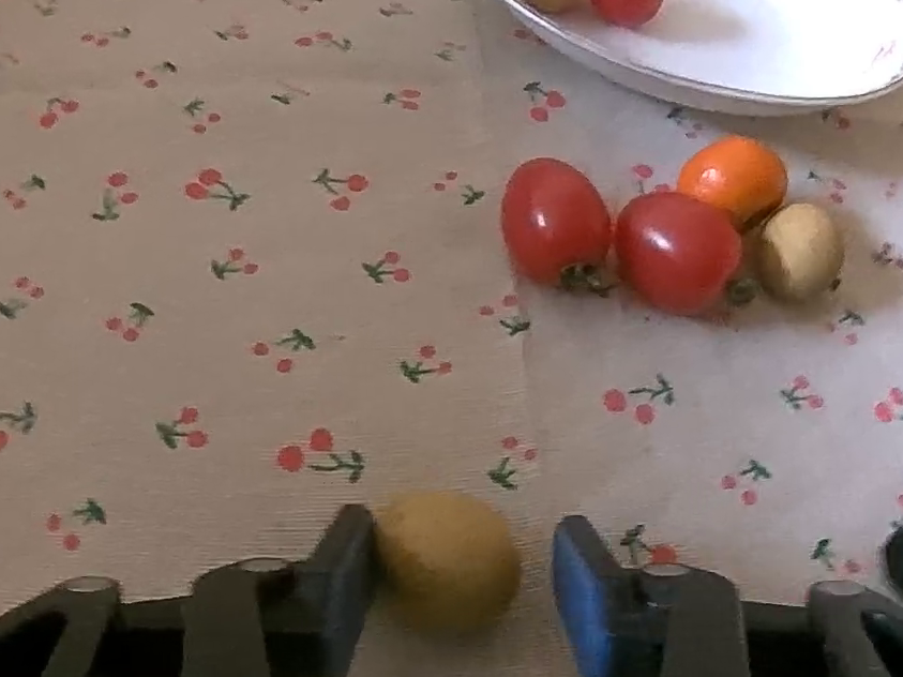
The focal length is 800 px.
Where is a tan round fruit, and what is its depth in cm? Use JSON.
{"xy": [448, 555], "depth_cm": 14.3}
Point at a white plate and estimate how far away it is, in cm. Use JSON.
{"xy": [774, 18], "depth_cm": 29.9}
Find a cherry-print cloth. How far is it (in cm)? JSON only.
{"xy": [126, 266], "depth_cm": 20.4}
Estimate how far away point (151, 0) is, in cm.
27.2
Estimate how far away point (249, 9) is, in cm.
27.3
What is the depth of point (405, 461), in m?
0.185
